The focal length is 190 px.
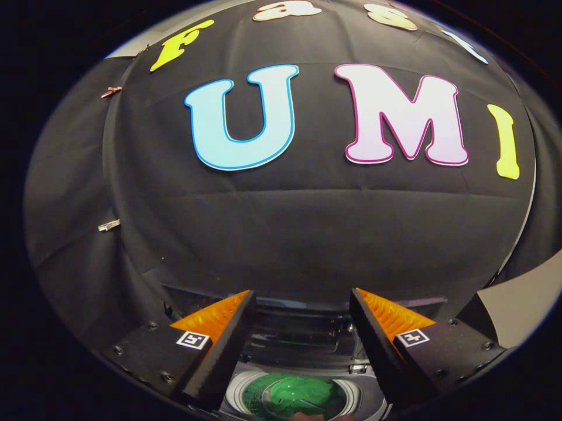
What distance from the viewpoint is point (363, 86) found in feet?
1.073

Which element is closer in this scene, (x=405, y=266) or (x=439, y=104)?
(x=439, y=104)

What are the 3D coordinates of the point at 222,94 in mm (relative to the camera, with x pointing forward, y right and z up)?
(399, -166, 350)

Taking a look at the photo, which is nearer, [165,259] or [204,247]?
[204,247]

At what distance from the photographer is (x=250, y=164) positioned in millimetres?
452

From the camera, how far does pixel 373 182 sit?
408 millimetres

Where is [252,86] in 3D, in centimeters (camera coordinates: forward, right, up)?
(38.0, -8.4, 35.5)

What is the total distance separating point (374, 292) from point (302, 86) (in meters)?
0.704

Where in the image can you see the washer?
(299, 345)

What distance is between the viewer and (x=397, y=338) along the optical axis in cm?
5.7

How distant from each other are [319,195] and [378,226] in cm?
17.8

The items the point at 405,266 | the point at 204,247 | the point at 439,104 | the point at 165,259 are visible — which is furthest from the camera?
the point at 165,259

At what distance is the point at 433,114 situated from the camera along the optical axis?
0.302 metres

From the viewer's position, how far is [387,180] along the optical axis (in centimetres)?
39.9

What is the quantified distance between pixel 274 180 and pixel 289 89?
10.30 inches

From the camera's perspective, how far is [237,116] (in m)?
0.416

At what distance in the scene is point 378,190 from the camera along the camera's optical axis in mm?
411

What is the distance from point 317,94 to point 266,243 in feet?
1.502
